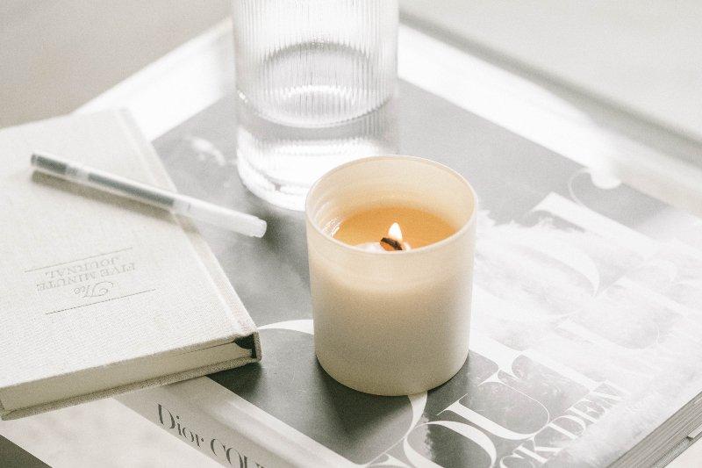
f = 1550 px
Checking: how far is the white candle jar from my camera right now? A rough figure will do. 71 centimeters
How long is the white pen at (x=149, y=195) at its longest point? A rough figure will do. 13 centimeters
open gripper how much for the white pen at (x=149, y=195)? A rough figure will do. 1 centimeter
Give your best guess for how wide the white candle jar is. A rough figure will do. 8 centimeters
What distance is the white pen at (x=149, y=195) from the camera at? A rough figure will do. 84 centimeters
